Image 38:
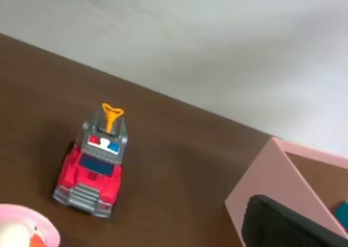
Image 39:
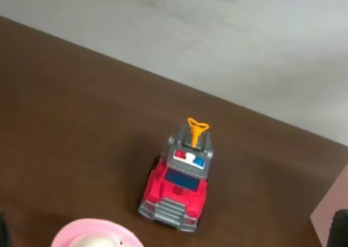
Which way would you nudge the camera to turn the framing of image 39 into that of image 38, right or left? Right.
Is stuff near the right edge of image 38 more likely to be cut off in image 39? Yes.
